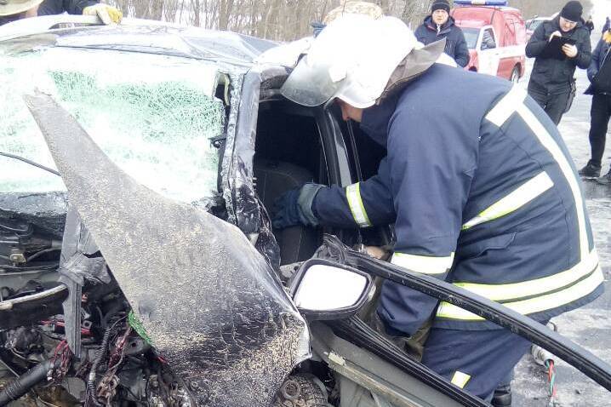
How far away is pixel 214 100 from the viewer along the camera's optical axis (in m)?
1.76

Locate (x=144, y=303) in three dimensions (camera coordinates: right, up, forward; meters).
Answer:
(-0.35, -0.22, 1.14)

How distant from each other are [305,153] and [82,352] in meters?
1.43

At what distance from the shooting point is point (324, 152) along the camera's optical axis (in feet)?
7.37

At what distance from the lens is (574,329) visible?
3381mm

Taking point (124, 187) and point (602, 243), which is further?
point (602, 243)

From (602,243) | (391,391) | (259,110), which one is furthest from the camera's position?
(602,243)

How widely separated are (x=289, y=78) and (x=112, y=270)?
1041 millimetres

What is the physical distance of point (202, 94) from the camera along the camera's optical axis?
1773 millimetres

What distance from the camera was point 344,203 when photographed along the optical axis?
2.00 m

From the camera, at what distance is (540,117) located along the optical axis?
5.88ft

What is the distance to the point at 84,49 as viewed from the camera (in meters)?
1.88

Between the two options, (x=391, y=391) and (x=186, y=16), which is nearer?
(x=391, y=391)

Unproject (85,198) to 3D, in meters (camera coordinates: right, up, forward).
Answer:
(-0.48, 0.01, 1.14)

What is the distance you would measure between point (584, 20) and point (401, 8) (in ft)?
31.9

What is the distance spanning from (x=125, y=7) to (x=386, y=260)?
24.8 ft

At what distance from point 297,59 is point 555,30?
4.89 m

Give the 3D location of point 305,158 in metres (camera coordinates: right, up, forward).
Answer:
(0.00, 0.22, 2.62)

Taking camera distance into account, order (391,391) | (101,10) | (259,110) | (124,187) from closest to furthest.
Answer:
(124,187), (391,391), (259,110), (101,10)

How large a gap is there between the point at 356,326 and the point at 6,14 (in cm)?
278

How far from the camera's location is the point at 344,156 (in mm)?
2193

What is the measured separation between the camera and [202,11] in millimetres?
9164
